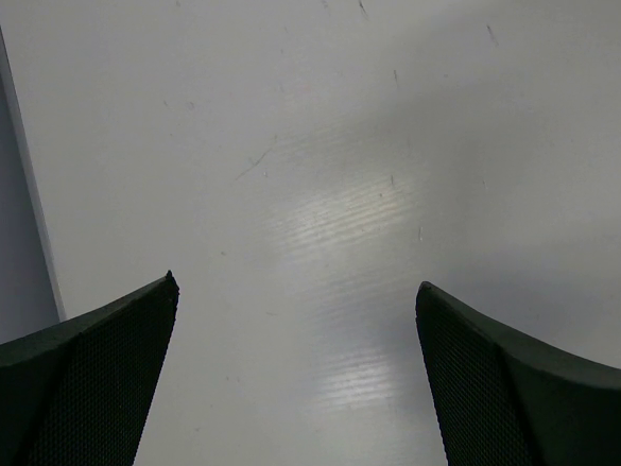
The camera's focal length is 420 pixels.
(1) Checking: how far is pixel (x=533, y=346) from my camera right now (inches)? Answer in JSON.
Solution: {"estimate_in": 3.5}
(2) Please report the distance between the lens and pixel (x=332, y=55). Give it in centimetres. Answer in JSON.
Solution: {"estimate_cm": 29.0}
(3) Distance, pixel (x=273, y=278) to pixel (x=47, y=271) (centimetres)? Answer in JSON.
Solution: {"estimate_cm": 21.4}
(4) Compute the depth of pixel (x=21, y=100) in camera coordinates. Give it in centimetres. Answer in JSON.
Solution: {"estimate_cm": 35.8}
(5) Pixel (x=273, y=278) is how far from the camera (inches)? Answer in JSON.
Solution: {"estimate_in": 11.7}
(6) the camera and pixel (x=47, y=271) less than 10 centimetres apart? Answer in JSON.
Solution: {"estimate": false}
